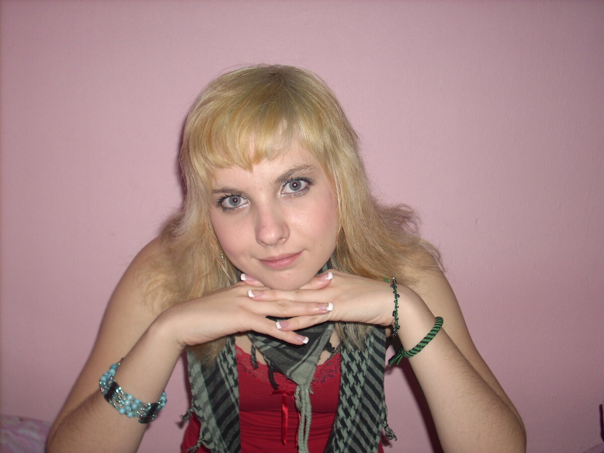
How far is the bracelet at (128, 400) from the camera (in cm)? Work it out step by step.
Endpoints: (102, 375), (158, 415)
True size ~ 7.1 cm
Apparent size = sqrt((158 - 102)**2 + (415 - 375)**2) = 69 px
Focal length ~ 800 px
Depth = focal length * true size / apparent size = 800 * 7.1 / 69 = 82.3 cm
